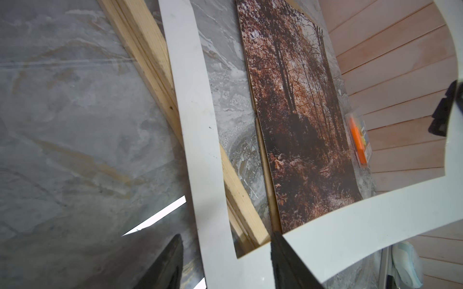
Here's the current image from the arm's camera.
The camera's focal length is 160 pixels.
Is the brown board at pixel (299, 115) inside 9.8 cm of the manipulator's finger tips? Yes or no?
No
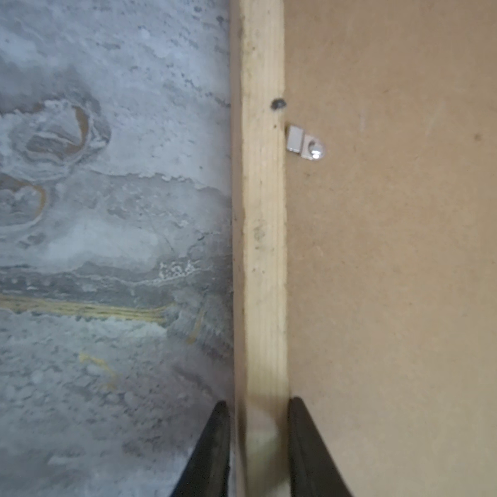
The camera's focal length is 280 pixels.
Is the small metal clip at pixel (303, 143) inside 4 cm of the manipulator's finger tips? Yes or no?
No
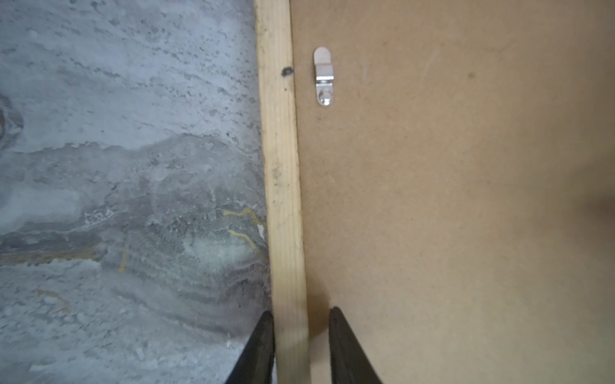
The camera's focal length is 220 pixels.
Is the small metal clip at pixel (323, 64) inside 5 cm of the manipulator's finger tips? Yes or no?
No
